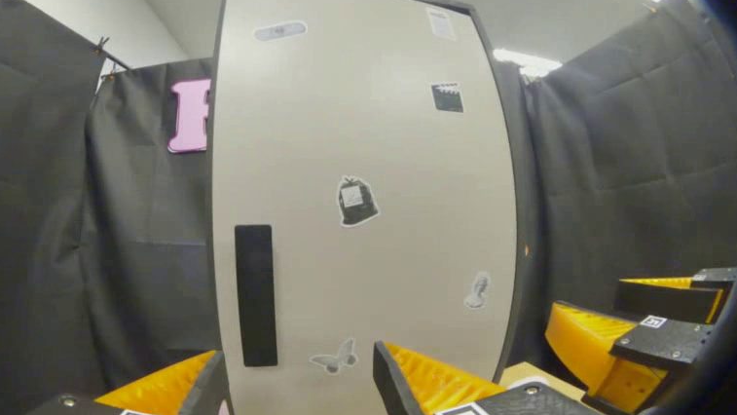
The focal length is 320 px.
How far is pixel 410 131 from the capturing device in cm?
36.0

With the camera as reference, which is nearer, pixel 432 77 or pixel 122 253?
pixel 432 77

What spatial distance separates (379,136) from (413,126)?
1.90 inches

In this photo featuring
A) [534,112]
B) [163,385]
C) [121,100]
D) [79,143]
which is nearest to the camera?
[163,385]

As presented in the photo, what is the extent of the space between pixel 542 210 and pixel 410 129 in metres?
0.96

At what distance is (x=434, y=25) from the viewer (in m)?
0.39

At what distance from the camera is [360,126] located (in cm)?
34.3

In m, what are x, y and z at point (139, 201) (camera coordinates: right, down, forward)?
(-0.756, -0.012, 0.837)

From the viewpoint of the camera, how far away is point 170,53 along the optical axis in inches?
79.72

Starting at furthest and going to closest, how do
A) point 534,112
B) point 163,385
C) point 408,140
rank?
point 534,112 > point 408,140 > point 163,385

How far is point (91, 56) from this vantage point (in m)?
0.74

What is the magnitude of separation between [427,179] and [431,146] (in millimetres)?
46

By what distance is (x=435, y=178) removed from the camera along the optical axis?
365mm

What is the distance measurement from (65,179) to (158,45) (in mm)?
1914

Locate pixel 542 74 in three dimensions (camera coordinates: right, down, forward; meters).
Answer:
(0.898, -0.678, 1.219)

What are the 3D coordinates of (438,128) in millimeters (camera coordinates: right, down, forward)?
(91, -108, 371)

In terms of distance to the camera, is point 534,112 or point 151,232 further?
point 534,112

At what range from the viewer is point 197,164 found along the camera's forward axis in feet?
3.10

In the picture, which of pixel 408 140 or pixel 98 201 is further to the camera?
pixel 98 201

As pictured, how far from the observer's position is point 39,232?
1.768ft

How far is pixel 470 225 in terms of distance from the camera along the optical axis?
1.230 ft

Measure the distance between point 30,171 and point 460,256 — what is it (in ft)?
3.71

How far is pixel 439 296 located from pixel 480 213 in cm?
12.4
